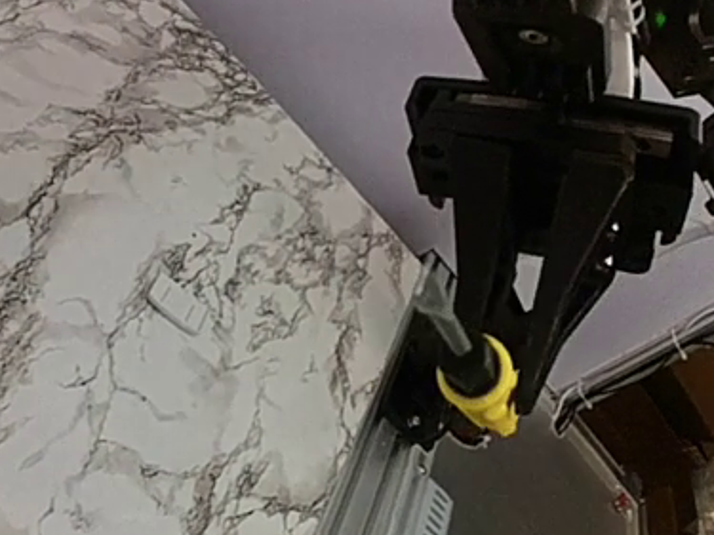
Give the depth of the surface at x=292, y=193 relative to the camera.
67.3 cm
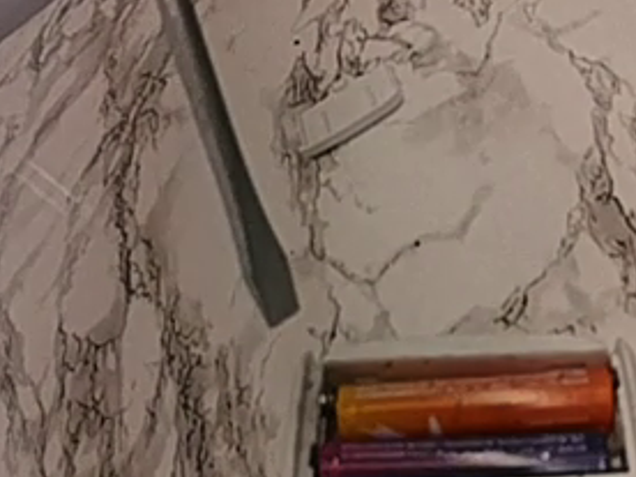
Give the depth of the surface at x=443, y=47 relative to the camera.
33.3 cm
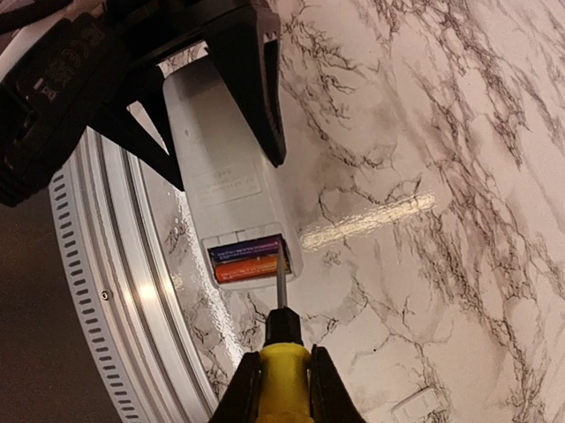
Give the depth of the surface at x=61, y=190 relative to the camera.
28.3 cm
